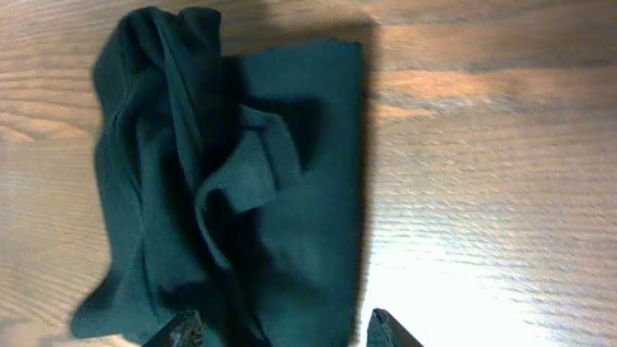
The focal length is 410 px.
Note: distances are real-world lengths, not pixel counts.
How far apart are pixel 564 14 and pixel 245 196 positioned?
17.1 cm

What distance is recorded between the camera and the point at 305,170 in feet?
0.74

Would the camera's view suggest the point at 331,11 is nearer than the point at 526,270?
No

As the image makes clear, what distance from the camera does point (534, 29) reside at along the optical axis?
200 millimetres

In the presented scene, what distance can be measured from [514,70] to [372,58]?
0.07 metres

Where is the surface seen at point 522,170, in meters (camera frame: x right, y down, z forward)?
(0.102, -0.001, 0.201)

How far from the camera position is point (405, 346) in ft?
0.24

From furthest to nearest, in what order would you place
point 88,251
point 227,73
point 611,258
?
point 88,251 > point 227,73 > point 611,258

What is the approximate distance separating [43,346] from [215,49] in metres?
0.35

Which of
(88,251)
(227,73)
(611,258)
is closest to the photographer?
(611,258)

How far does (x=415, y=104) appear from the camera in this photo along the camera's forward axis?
223 millimetres

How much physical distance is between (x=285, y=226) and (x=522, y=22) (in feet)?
0.51

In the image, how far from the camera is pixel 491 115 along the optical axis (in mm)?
207

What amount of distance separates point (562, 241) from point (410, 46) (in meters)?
0.12

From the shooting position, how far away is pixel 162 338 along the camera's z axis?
0.241 ft

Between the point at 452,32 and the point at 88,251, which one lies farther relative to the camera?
the point at 88,251

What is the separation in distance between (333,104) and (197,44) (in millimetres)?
80

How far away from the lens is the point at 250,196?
0.21m

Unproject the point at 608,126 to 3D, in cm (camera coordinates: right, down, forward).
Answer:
(13.1, -2.0, 18.7)

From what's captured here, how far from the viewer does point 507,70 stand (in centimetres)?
20.5

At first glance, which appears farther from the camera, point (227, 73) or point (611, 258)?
point (227, 73)

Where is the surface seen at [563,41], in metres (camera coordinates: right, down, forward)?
(0.116, -0.060, 0.195)

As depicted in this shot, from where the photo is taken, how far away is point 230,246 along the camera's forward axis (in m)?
0.23
